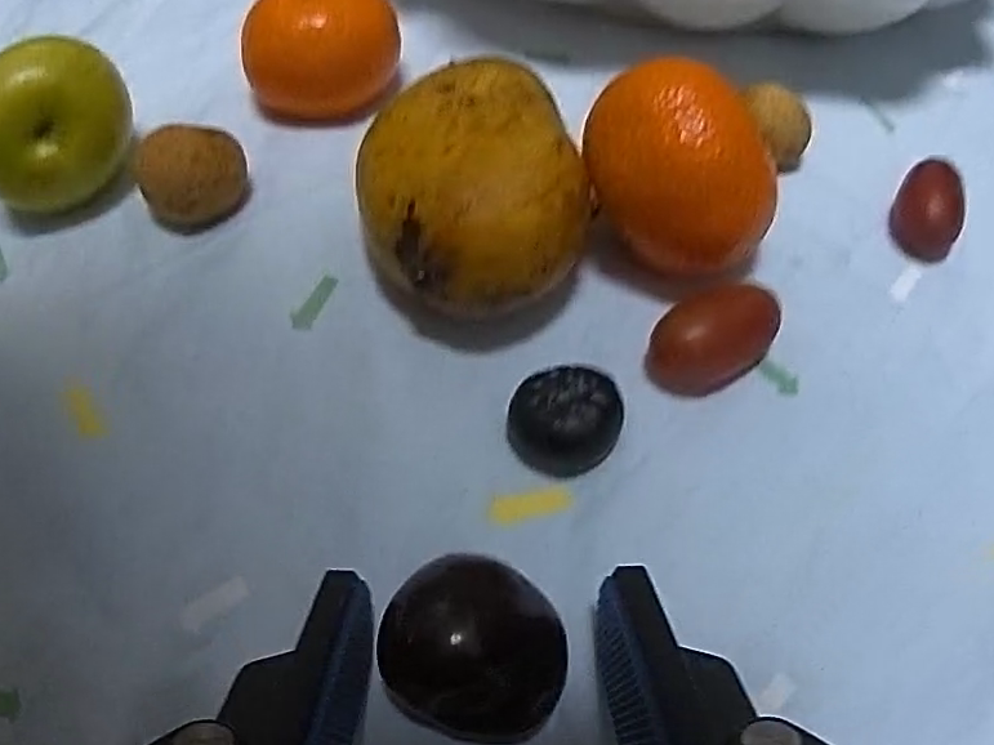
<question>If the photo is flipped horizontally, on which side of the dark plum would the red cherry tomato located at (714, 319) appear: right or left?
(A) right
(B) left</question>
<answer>(B) left</answer>
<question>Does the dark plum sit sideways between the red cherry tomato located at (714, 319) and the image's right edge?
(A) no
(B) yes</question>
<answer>(A) no</answer>
